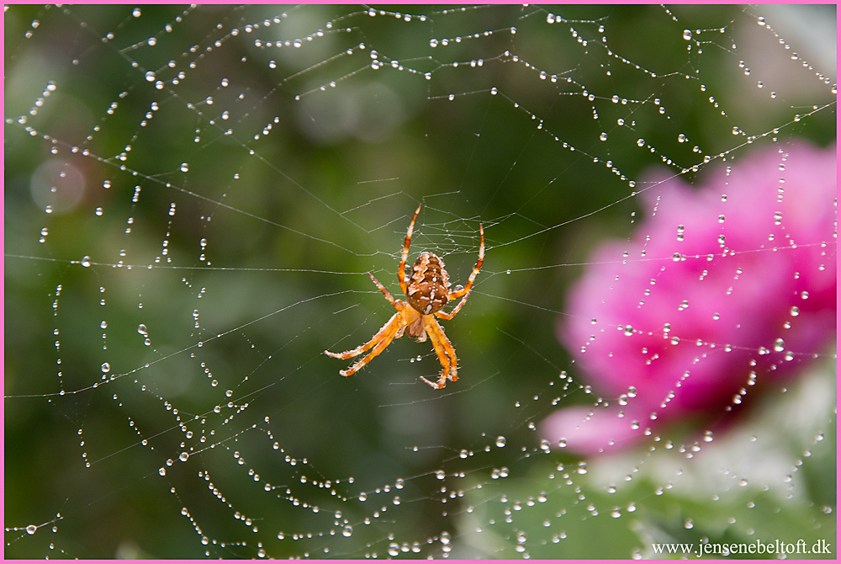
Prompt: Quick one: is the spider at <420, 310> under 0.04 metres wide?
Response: Yes

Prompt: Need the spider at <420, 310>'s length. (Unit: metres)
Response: Along its longest axis, the spider at <420, 310> measures 0.031 metres.

